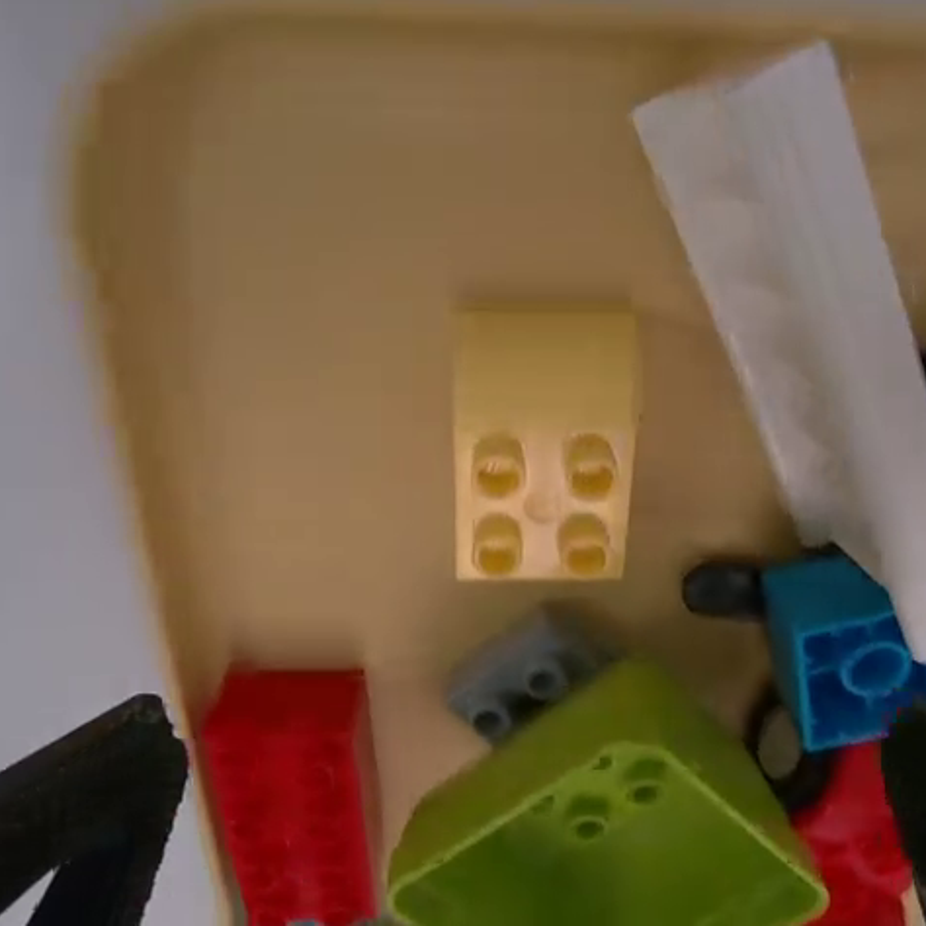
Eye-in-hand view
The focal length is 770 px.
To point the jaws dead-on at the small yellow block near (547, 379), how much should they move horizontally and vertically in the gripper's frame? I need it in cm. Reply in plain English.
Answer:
In the gripper's frame, pointing the fingers straight at the small yellow block near (547, 379) calls for a shift of 0.4 centimeters to the right and 2.7 centimeters up.
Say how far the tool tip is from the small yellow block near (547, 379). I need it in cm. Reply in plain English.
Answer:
The small yellow block near (547, 379) sits 6.3 centimeters from the gripper's fingertips.
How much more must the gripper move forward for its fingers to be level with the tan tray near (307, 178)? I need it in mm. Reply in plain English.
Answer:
Depth-wise, along the approach, the tan tray near (307, 178) lies in front of the fingers by 72 millimeters.
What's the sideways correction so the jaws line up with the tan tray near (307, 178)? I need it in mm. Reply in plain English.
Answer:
The lateral move that lines the hand up with the tan tray near (307, 178) is 38 millimeters to the left.
